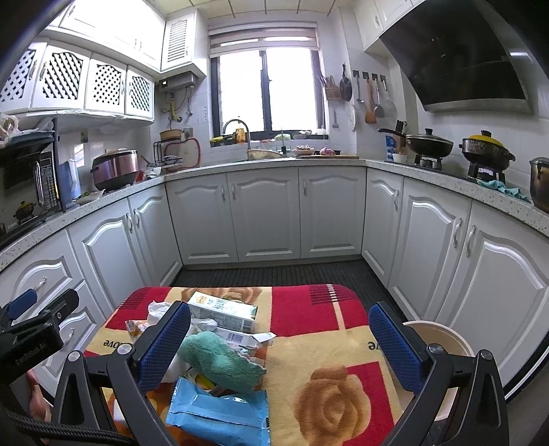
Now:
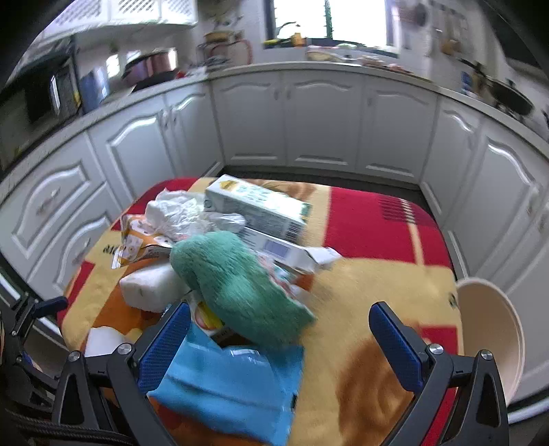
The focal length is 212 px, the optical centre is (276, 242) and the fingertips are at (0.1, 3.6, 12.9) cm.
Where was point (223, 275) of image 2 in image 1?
[212, 355]
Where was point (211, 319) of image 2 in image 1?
[207, 384]
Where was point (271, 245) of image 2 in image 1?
[232, 336]
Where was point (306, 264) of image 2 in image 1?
[253, 343]
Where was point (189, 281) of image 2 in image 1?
[192, 361]
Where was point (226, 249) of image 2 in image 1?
[211, 341]
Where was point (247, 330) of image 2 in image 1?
[230, 382]
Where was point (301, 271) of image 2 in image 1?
[252, 348]
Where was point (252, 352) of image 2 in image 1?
[236, 397]
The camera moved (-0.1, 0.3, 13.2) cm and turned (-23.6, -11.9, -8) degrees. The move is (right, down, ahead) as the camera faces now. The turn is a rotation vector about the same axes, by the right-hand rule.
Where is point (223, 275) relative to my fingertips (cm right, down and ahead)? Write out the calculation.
Match in image 1: (212, 355)
Lens distortion: too large to triangulate
Depth ~ 14.2 cm
Right of the camera = (x - centre x) * depth / focal length = (223 - 276) * 14.2 / 212 = -3.5 cm
Down from the camera = (y - centre y) * depth / focal length = (275 - 242) * 14.2 / 212 = 2.2 cm
Offset = (right, down, depth) - fingertips = (-3.5, 2.2, 14.2) - (0.1, 3.6, 12.9) = (-3.6, -1.4, 1.3) cm
Between the fingers? no
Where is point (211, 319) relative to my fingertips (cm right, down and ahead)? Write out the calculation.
Match in image 1: (207, 384)
Lens distortion: too large to triangulate
Depth ~ 16.7 cm
Right of the camera ~ -5.6 cm
Down from the camera ~ 6.5 cm
Offset = (right, down, depth) - fingertips = (-5.6, 6.5, 16.7) - (0.1, 3.6, 12.9) = (-5.7, 2.9, 3.8) cm
Between the fingers? no
